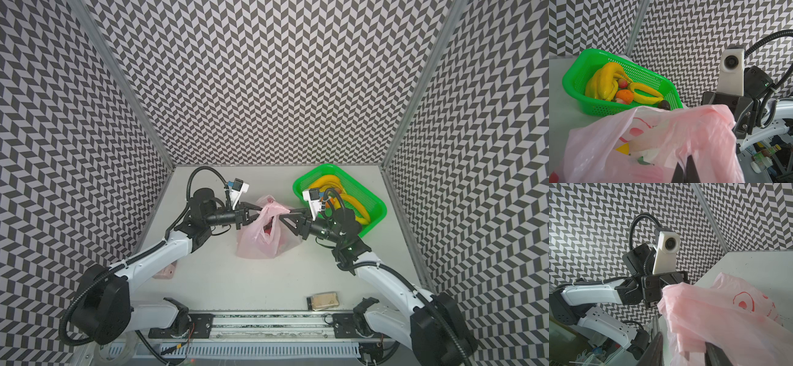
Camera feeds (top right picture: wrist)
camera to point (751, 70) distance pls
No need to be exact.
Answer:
Close to 0.22 m.
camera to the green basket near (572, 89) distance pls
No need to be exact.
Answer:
Close to 0.27 m.
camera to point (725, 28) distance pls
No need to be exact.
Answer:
Close to 0.55 m.
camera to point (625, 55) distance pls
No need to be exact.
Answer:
Close to 0.71 m.
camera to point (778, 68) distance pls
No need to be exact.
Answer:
Close to 0.51 m.
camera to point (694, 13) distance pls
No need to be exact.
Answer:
Close to 0.58 m.
